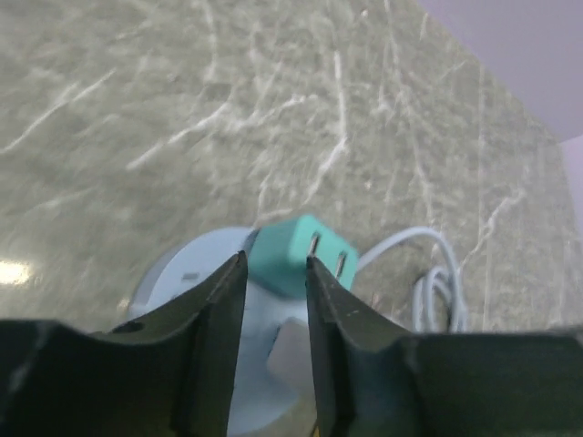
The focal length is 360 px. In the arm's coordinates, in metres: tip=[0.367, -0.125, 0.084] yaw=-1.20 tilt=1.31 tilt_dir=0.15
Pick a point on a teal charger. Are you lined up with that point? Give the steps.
Teal charger: at (282, 248)
Going straight down, the gripper lands at: (275, 263)
Gap right in the picture ≈ 0.004 m
Gap up in the picture ≈ 0.007 m
Picture right, in the arm's axes = (cos(yaw), sin(yaw)) = (cos(-1.20), sin(-1.20)) = (0.362, -0.932)
Picture up, in the arm's axes = (-sin(yaw), cos(yaw)) = (0.932, 0.362)
Move = gap right × picture right + gap up × picture up = 0.004 × (0.362, -0.932) + 0.007 × (0.932, 0.362) = (0.008, -0.001) m
New position = tip + move = (0.367, -0.125) + (0.008, -0.001) = (0.375, -0.126) m
Distance to move = √(0.008² + (-0.001)²) = 0.008 m
Lined up (within 0.02 m)? 0.008 < 0.02, so yes
